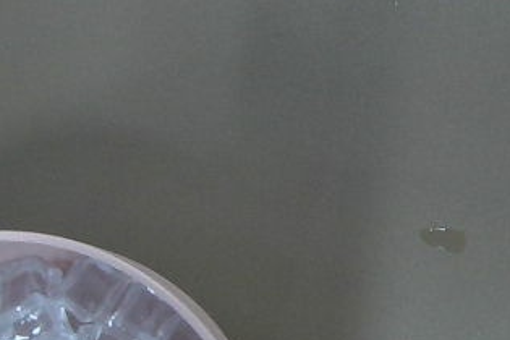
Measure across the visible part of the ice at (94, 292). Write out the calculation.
Actual span ≈ 2.3 cm
Edge pixels: (66, 278), (115, 303)
Apparent span = √((115 - 66)² + (303 - 278)²) = 55 px
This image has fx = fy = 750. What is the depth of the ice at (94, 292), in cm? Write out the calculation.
Depth = focal length × actual span / apparent span = 750 × 2.3 / 55 = 31.4 cm
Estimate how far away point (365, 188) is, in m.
0.36
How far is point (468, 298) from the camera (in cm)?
35.8
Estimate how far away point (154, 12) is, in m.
0.38
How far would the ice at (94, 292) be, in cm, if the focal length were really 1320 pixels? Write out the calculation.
Depth = focal length × actual span / apparent span = 1320 × 2.3 / 55 = 55.2 cm
